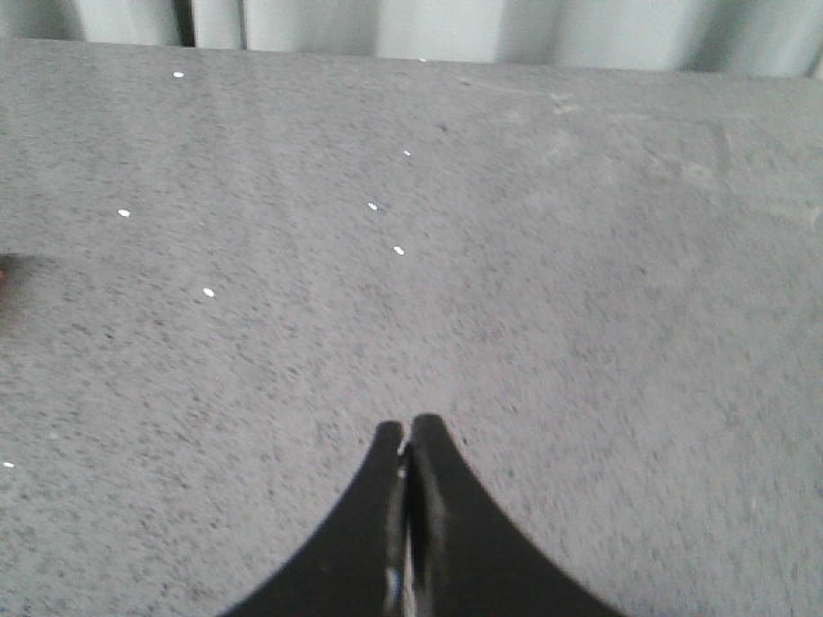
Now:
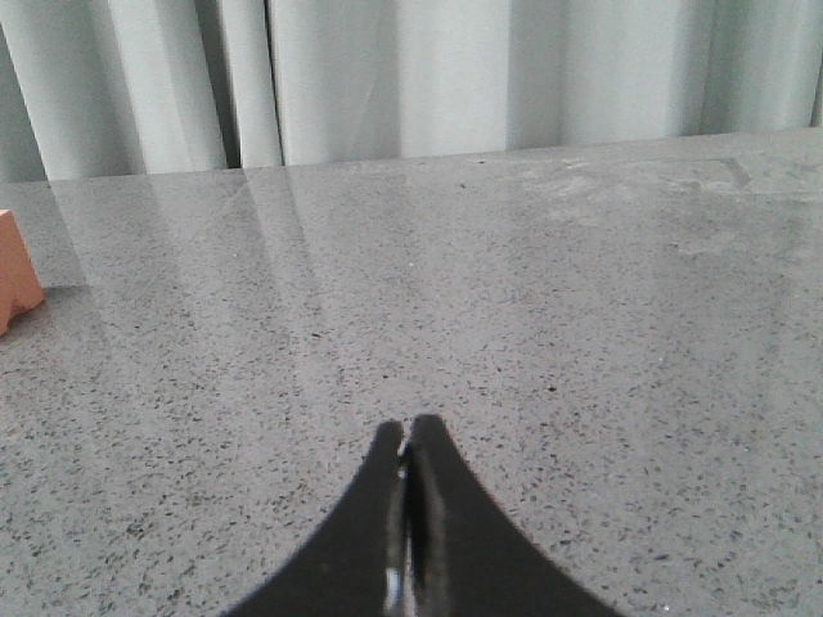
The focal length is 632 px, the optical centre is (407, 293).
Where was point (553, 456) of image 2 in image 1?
hidden
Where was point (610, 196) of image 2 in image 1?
[592, 172]
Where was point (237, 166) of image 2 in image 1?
[191, 43]
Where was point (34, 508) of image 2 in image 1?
[48, 595]
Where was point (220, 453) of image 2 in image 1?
[212, 537]
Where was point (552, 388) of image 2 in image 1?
[510, 476]
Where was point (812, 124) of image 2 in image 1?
[809, 73]
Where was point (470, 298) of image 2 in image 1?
[443, 331]
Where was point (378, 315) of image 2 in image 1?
[354, 347]
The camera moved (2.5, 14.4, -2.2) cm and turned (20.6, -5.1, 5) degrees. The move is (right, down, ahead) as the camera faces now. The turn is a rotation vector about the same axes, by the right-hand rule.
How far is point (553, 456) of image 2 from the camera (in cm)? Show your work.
Match in image 1: hidden, so can't triangulate
Estimated depth ~ 23.6 cm
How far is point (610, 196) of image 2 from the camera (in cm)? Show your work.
Match in image 1: (592, 172)
Lens distortion: small
With the camera's turn undone = (592, 172) rotated by (-20.6, 5.1, -5) degrees = (652, 383)
Shift in y = 383 - 196 = 187 px
Pixels from centre = 383 - 293 = 90 px
Depth = (focal length * move down - pixels from centre * move ahead) / shift = (632 * 14.4 - 90 * (-2.2)) / 187 = (9100.8 - (-198)) / 187 = 9298.8 / 187 = 49.7 cm
